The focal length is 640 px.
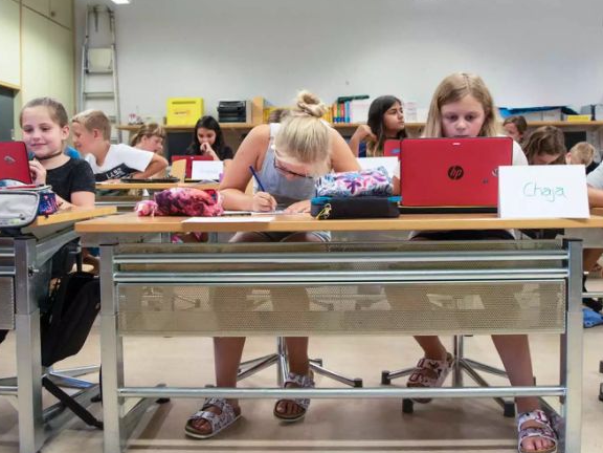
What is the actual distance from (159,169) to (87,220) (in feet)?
7.45

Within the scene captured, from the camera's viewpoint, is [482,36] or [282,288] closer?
[282,288]

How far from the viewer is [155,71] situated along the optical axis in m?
6.62

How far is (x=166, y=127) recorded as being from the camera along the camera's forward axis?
6243 mm

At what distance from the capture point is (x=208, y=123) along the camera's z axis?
464 centimetres

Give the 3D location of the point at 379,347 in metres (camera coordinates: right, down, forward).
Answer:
(0.33, 0.52, 2.72)

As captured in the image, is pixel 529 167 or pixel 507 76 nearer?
pixel 529 167

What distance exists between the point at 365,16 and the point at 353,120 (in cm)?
121

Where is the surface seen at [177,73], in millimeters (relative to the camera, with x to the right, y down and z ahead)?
(-1287, -1580, 6616)

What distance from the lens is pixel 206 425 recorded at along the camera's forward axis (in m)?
1.75

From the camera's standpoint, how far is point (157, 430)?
1.81m

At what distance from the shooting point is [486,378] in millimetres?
2328

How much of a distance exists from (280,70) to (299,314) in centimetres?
533

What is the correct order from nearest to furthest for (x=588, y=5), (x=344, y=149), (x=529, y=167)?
(x=529, y=167)
(x=344, y=149)
(x=588, y=5)

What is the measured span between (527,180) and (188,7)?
5838 mm

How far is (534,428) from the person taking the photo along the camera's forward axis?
1.62 meters

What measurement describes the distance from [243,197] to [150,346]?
111cm

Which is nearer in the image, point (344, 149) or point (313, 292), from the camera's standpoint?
point (313, 292)

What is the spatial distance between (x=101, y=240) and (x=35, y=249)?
18 centimetres

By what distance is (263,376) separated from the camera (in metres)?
2.38

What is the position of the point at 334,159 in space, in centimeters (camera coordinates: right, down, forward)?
(10, -20, 195)

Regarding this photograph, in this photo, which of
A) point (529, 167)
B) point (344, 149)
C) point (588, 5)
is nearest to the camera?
point (529, 167)

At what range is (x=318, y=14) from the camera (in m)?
6.51
